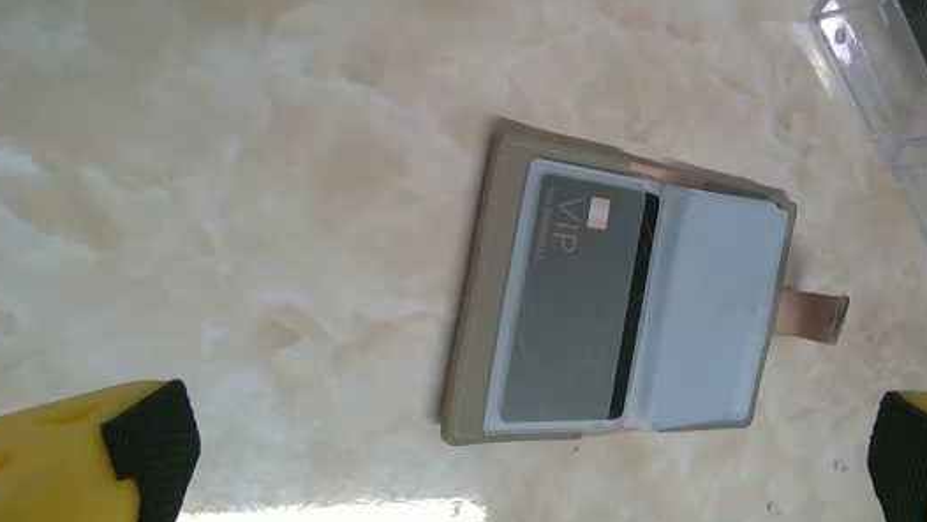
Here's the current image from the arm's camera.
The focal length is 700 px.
Please say whether the dark VIP card at <593, 228> lies to the right of the robot's hand. (yes/no)
Answer:
Yes
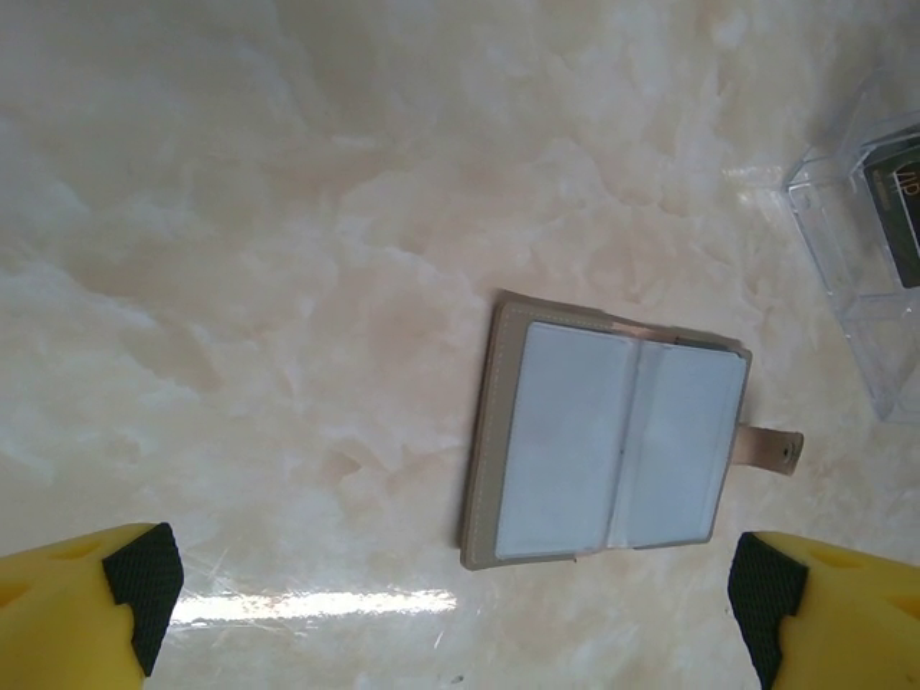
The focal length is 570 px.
Please say whether the card holder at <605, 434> lies to the right of the robot's hand. (yes/no)
Answer:
Yes
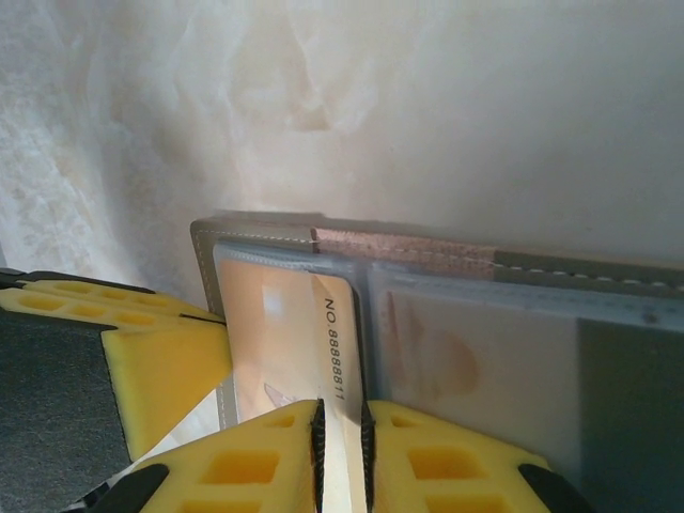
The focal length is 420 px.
Please say whether the gold credit card lies to the right of the robot's hand. (yes/no)
Answer:
No
